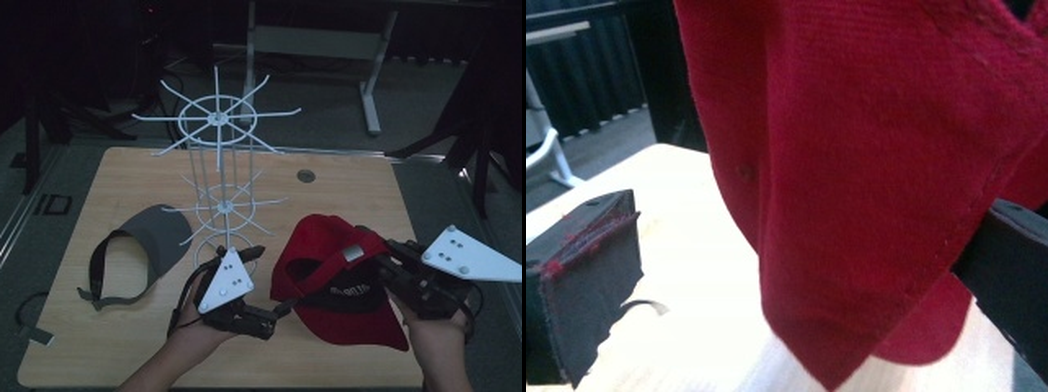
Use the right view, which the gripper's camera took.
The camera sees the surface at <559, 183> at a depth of 173.0 centimetres.
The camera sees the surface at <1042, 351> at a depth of 7.4 centimetres.
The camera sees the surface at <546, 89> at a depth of 191.7 centimetres.
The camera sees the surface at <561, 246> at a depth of 6.6 centimetres.
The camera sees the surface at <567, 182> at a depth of 167.6 centimetres.
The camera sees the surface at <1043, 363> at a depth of 7.4 centimetres.
